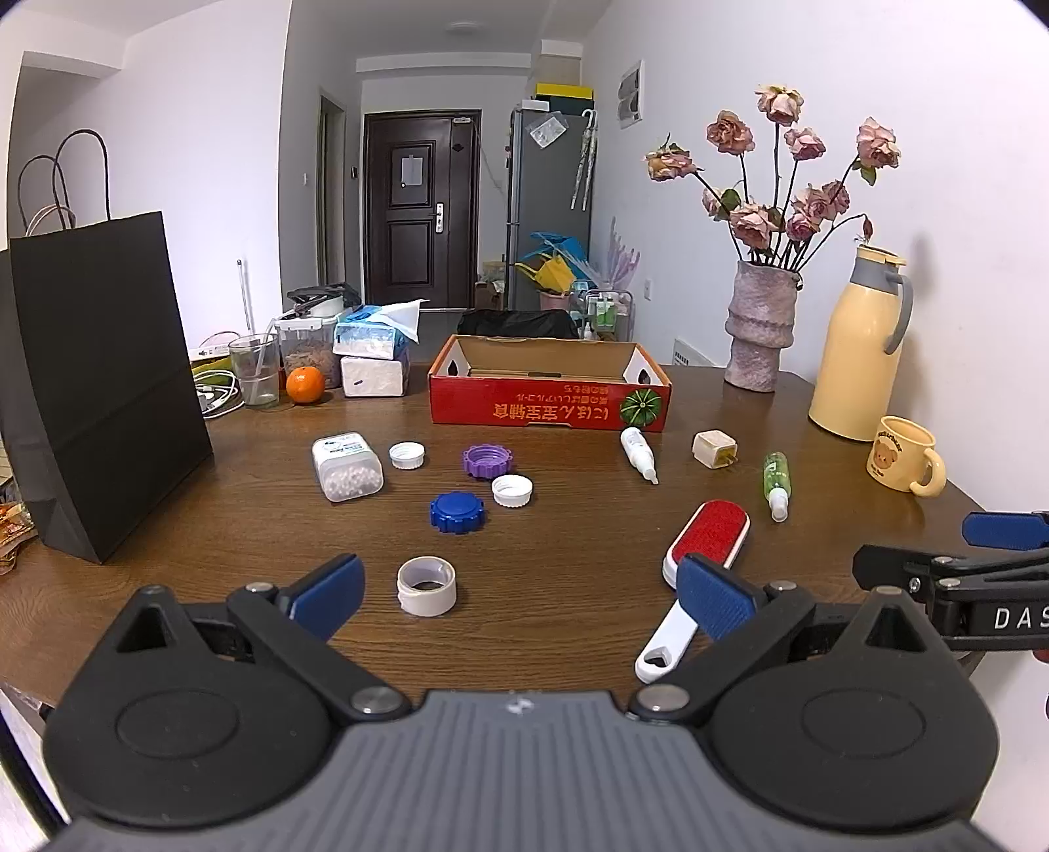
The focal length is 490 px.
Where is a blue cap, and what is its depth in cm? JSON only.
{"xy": [453, 513], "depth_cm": 45.5}
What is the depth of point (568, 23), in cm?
263.1
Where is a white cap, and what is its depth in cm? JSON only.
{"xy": [777, 498], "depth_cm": 48.1}
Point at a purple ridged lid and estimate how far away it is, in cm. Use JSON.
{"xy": [486, 459], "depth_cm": 56.3}
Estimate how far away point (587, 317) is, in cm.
234.6
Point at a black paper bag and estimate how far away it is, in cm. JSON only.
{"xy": [103, 430], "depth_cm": 36.2}
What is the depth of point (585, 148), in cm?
289.5
